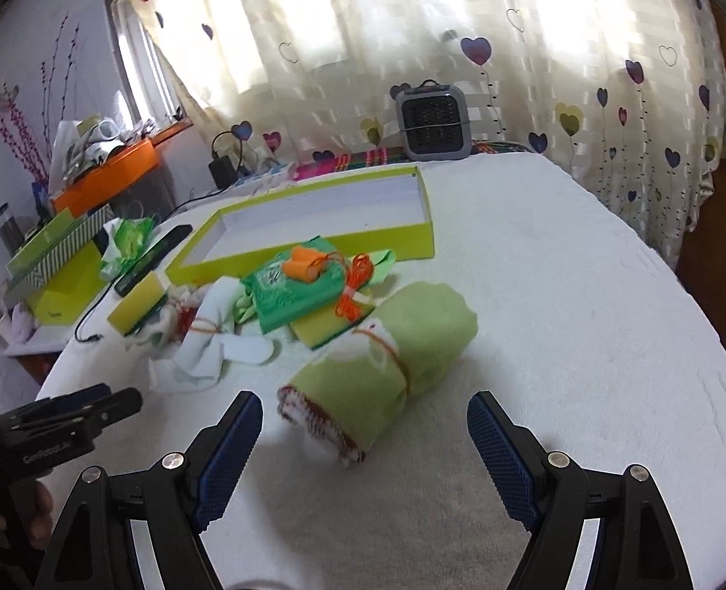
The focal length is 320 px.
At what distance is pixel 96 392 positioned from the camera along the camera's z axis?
5.44 inches

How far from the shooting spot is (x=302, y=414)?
0.114 m

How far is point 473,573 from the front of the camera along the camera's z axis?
0.081m

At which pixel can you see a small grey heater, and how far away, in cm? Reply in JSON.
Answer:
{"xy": [433, 121], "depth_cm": 43.1}

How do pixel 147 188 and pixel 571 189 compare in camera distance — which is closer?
pixel 571 189

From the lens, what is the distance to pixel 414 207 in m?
0.322

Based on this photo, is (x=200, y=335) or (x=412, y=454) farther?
(x=200, y=335)

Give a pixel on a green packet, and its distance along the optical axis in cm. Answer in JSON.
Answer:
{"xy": [293, 287], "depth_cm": 18.3}

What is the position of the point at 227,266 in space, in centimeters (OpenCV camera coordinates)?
(-12.3, -2.7, 26.7)

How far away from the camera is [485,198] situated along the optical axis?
1.052 feet

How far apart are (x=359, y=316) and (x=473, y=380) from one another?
0.073 metres

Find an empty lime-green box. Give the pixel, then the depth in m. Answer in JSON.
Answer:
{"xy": [323, 211], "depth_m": 0.364}

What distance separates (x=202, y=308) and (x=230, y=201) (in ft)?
1.264

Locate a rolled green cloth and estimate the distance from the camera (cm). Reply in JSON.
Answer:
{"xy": [390, 359], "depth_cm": 13.4}

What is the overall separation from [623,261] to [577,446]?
0.180 meters

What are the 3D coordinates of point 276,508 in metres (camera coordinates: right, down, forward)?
(-0.040, 0.098, 0.118)

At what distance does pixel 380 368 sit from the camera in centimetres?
13.0

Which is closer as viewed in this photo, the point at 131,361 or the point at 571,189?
the point at 131,361

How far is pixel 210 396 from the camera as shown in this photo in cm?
18.0

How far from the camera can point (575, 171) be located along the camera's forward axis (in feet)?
1.805

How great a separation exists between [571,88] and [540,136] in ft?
0.499
